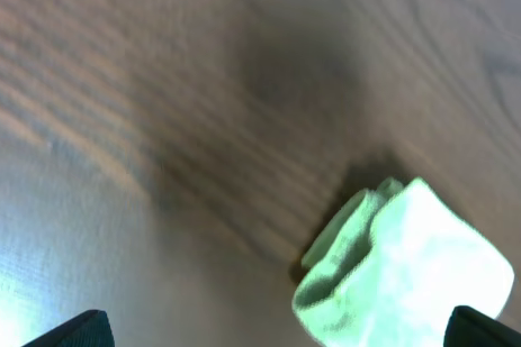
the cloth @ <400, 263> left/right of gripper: right
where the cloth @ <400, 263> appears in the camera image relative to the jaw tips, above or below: above
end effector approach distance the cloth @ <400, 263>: 115 millimetres
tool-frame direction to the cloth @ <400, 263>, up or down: down
